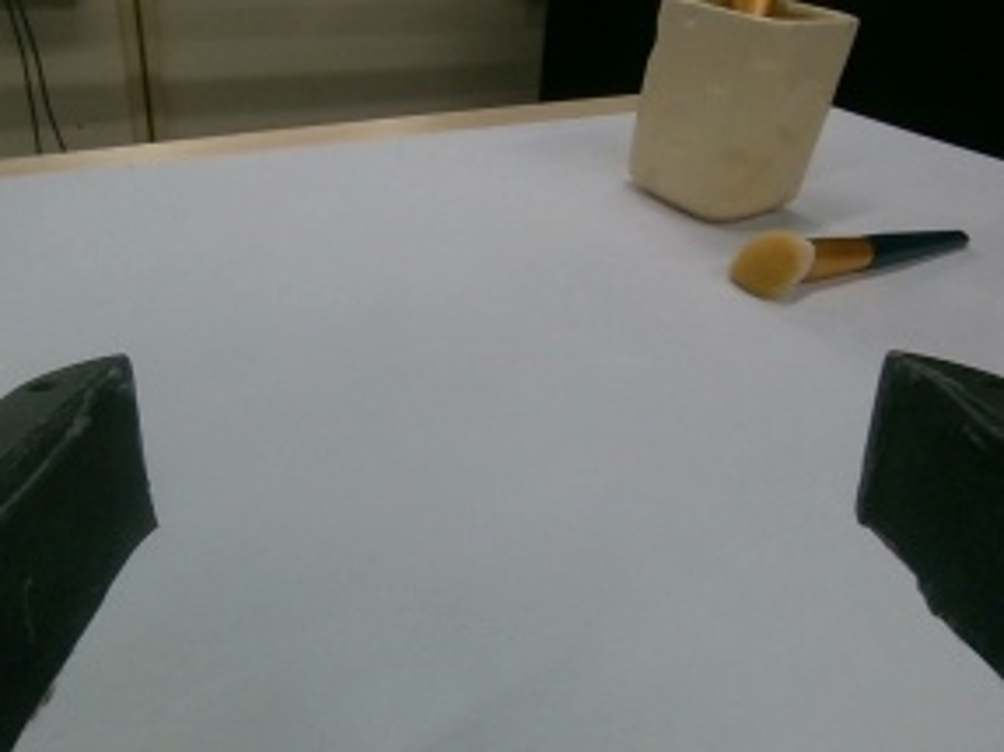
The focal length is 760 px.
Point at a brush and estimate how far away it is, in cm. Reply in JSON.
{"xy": [785, 260], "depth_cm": 34.8}
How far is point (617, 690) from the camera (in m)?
0.18
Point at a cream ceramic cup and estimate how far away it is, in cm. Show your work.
Pixel: (743, 75)
Edge pixels: (711, 217), (758, 20)
Size in pixels = sqrt((758 - 711)**2 + (217 - 20)**2) = 203 px
True size ~ 10.2 cm
Distance = focal length * true size / size in pixels = 760 * 10.2 / 203 = 38.2 cm
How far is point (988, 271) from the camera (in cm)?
40.1
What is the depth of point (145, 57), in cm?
143.7
